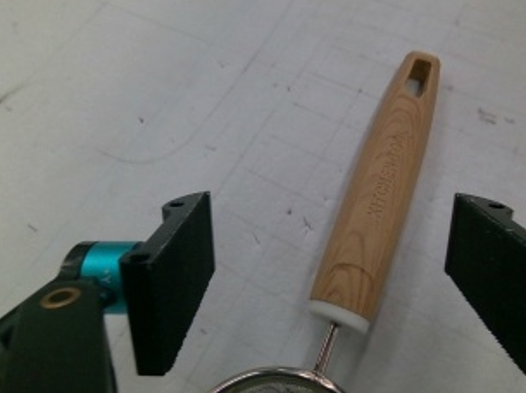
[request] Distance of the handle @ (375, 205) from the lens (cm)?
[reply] 12.9 cm
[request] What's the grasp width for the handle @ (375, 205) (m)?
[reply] 0.022 m
